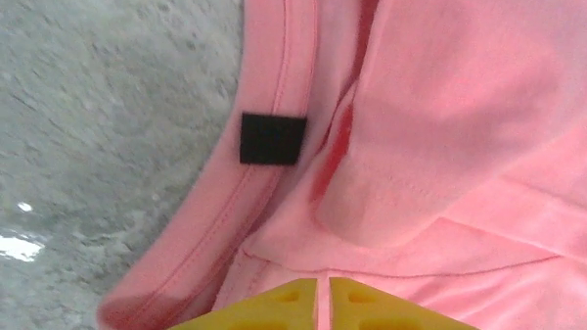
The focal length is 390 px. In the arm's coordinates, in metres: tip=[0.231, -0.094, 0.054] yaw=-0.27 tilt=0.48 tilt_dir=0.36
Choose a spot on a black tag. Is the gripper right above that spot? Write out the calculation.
Black tag: at (273, 138)
Going straight down, the gripper lands at: (284, 248)
Error right in the picture ≈ -0.001 m
Error up in the picture ≈ 0.035 m
Picture right, in the arm's axes = (cos(yaw), sin(yaw)) = (cos(-0.27), sin(-0.27)) = (0.964, -0.267)
Picture up, in the arm's axes = (-sin(yaw), cos(yaw)) = (0.267, 0.964)
Move = error right * picture right + error up * picture up = -0.001 * (0.964, -0.267) + 0.035 * (0.267, 0.964) = (0.008, 0.034) m
Goal = tip + move = (0.231, -0.094) + (0.008, 0.034) = (0.239, -0.060) m
Length of the move = sqrt(0.008^2 + 0.034^2) = 0.035 m
Lined up (within 0.02 m)? 0.035 >= 0.02, so no
